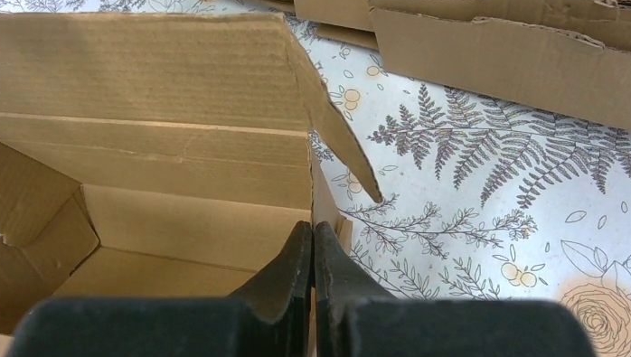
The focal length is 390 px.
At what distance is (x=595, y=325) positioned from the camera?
203mm

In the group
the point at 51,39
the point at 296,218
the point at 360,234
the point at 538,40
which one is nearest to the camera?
the point at 51,39

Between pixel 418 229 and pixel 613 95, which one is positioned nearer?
pixel 613 95

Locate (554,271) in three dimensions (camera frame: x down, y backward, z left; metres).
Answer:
(0.052, -0.215, -0.133)

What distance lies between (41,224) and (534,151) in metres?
0.297

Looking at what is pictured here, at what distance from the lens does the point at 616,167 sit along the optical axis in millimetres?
226

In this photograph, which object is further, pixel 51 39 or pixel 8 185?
pixel 8 185

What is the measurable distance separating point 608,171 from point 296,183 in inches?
7.34

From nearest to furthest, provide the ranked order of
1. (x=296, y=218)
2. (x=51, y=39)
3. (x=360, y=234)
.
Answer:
1. (x=51, y=39)
2. (x=296, y=218)
3. (x=360, y=234)

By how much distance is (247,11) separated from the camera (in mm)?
319

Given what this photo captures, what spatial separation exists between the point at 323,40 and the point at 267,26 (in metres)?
0.217

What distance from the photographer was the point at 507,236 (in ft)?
0.740

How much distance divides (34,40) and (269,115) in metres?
0.070

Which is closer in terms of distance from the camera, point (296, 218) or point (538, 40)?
point (538, 40)

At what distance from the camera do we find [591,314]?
20.5cm

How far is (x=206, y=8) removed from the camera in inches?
12.97

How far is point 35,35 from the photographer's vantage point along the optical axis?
10.9 centimetres

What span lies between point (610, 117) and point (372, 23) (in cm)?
13.9

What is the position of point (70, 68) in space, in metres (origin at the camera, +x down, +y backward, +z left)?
(-0.035, -0.122, 0.077)

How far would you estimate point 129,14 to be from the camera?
97 mm

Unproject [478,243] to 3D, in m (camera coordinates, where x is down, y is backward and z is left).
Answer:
(0.038, -0.227, -0.095)

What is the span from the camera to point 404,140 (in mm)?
257

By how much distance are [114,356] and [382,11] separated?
0.223 meters
